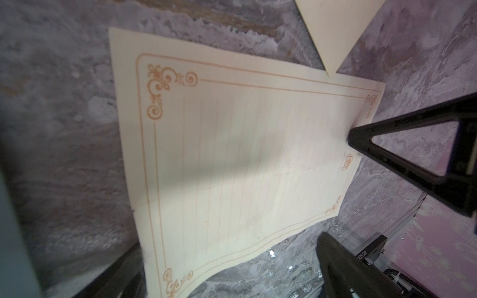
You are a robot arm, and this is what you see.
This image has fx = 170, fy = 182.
In the wrist view, how should the gripper be shifted to sit in line with the cream letter paper seen at (241, 162)? Use a full sentence.
Answer: To center the cream letter paper seen at (241, 162) on the tool axis, the gripper moves 0.003 m to the right and 0.032 m up.
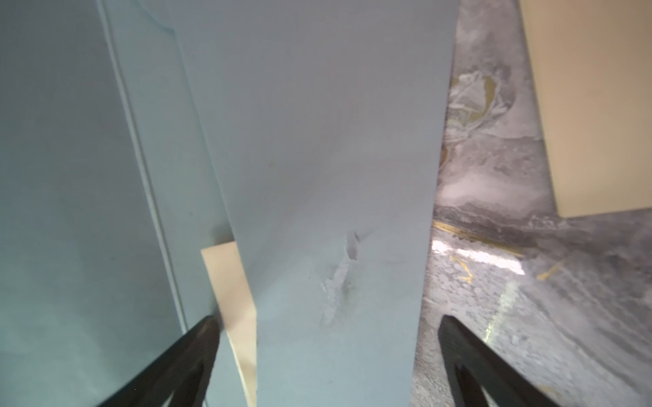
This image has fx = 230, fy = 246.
In the wrist view, how should the gripper be shifted to sit in line with the beige sheet seen at (589, 38)? Use a full sentence.
Answer: To center the beige sheet seen at (589, 38) on the tool axis, the gripper moves 0.079 m to the right and 0.098 m up.
